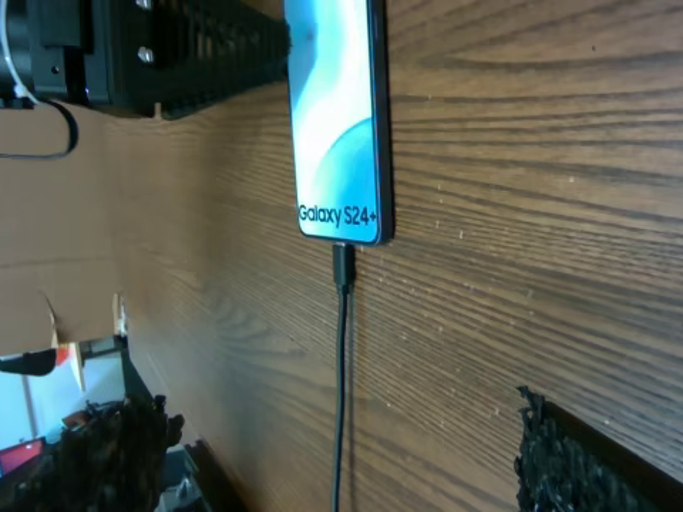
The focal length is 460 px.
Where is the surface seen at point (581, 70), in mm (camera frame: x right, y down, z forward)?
(72, -56, 136)

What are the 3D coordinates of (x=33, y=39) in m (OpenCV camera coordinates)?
(-0.127, -0.090, 0.191)

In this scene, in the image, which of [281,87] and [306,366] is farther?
[306,366]

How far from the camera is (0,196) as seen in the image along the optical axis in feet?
2.315

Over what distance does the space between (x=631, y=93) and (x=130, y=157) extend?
616 millimetres

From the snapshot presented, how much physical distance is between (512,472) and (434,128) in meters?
0.138

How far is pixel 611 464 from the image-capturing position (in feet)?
0.216

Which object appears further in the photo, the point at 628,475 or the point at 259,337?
the point at 259,337

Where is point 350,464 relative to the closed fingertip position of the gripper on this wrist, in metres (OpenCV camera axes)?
(0.004, 0.088, 0.176)

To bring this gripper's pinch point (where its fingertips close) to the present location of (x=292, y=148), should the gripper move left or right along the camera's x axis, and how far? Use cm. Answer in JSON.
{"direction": "left", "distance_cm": 3.1}

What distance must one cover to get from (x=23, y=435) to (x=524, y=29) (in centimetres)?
382.2

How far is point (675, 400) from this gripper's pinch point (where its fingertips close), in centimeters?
9.8

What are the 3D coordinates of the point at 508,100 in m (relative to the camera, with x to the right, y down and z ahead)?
(0.057, -0.053, 0.157)

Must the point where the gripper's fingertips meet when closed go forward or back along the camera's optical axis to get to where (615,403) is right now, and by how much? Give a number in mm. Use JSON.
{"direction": "forward", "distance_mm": 46}

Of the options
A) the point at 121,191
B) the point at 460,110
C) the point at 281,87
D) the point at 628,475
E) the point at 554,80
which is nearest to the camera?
the point at 628,475

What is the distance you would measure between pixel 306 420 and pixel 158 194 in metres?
0.341

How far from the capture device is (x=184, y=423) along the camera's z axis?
573mm

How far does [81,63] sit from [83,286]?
689 mm

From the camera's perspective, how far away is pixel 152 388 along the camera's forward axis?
0.700 m

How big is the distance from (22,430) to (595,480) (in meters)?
3.825

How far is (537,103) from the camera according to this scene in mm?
149

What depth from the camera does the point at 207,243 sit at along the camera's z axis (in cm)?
41.9

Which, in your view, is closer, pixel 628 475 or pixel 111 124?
pixel 628 475

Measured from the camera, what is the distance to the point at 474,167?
17.2 centimetres

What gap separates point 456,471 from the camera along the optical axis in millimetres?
201

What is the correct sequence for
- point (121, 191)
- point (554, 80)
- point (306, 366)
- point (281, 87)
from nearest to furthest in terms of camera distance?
point (554, 80) → point (281, 87) → point (306, 366) → point (121, 191)

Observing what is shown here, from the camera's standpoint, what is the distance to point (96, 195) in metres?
0.782
